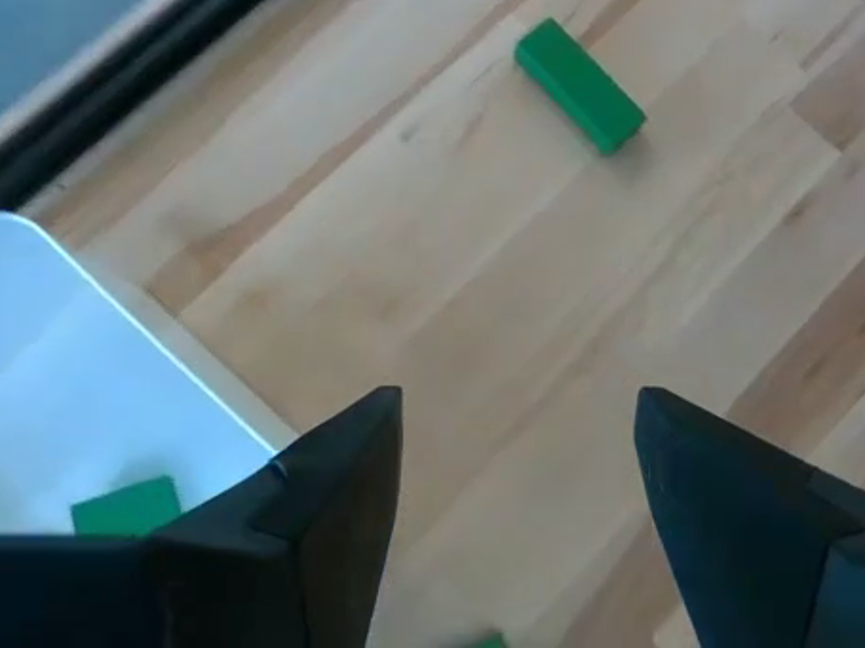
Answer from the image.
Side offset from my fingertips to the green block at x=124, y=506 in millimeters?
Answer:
Left by 158 mm.
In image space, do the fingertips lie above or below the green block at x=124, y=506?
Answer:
Above.
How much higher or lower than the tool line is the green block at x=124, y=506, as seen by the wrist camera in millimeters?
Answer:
Down by 110 mm.
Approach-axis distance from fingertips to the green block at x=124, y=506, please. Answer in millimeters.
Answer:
Around 117 mm.
